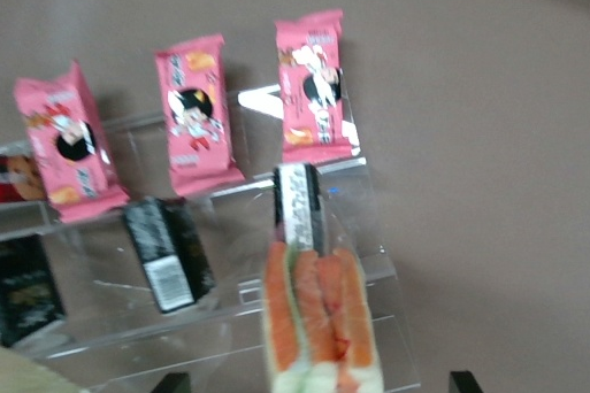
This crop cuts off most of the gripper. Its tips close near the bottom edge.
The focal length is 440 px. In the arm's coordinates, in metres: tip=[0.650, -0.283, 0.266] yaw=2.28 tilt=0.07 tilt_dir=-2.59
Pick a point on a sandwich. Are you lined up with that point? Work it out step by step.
Sandwich: pixel (320, 349)
Going straight down, the gripper lands at: (328, 353)
Error right in the picture ≈ -0.004 m
Error up in the picture ≈ 0.000 m
Picture right, in the arm's axes = (cos(yaw), sin(yaw)) = (cos(2.28), sin(2.28)) = (-0.651, 0.759)
Picture up, in the arm's axes = (-sin(yaw), cos(yaw)) = (-0.759, -0.651)
Move = error right × picture right + error up × picture up = -0.004 × (-0.651, 0.759) + 0.000 × (-0.759, -0.651) = (0.003, -0.003) m
Target = tip + move = (0.650, -0.283) + (0.003, -0.003) = (0.653, -0.286) m
Distance to move = √(0.003² + (-0.003)²) = 0.004 m
Lined up (within 0.02 m)? 0.004 < 0.02, so yes
